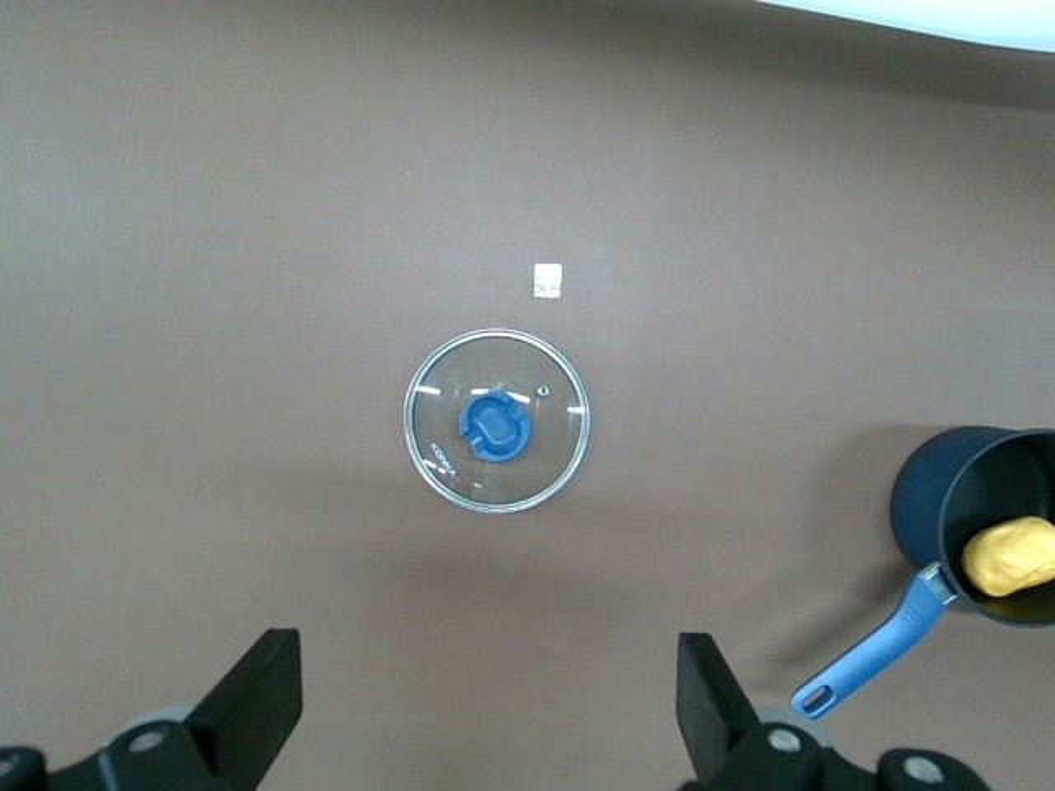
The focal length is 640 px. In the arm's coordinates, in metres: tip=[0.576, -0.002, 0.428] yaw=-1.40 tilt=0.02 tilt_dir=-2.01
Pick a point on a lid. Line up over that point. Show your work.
Lid: at (497, 422)
Going straight down, the gripper lands at: (514, 431)
Gap right in the picture: about -0.016 m
Gap up in the picture: about 0.008 m
Picture right, in the arm's axes = (cos(yaw), sin(yaw)) = (cos(-1.40), sin(-1.40)) = (0.170, -0.985)
Picture up, in the arm's axes = (-sin(yaw), cos(yaw)) = (0.985, 0.170)
Move = gap right * picture right + gap up * picture up = -0.016 * (0.170, -0.985) + 0.008 * (0.985, 0.170) = (0.005, 0.017) m
New position = tip + move = (0.576, -0.002) + (0.005, 0.017) = (0.581, 0.015) m
Length of the move = sqrt(0.005^2 + 0.017^2) = 0.018 m
Lined up before moving (within 0.02 m)? 0.018 < 0.02, so yes
